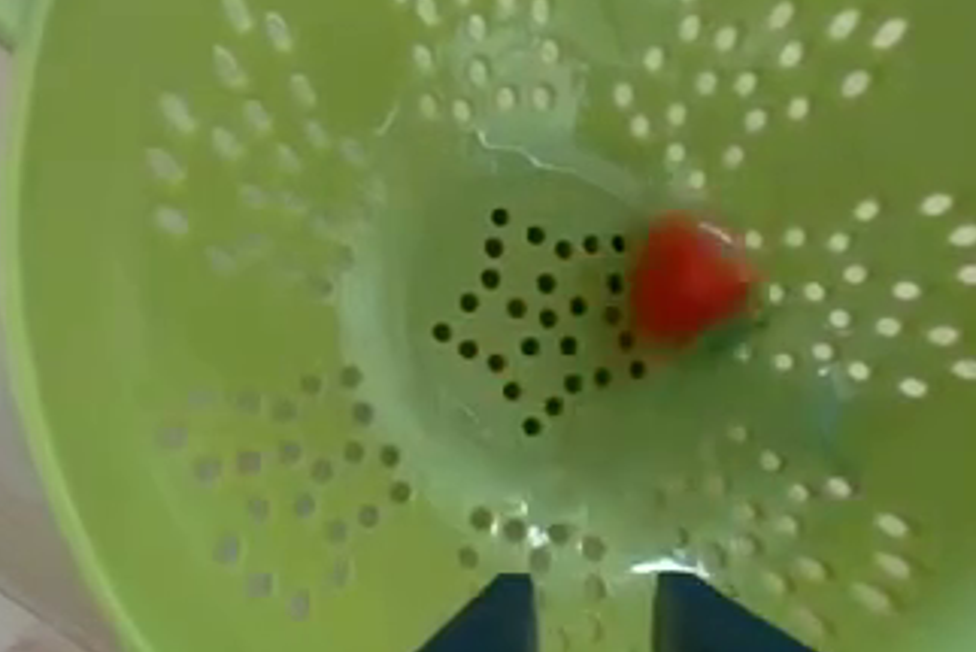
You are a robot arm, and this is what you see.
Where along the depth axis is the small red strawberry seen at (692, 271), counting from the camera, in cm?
17.1 cm
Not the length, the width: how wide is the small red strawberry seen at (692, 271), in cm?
2.1 cm
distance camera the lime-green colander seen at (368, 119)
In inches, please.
5.9 in
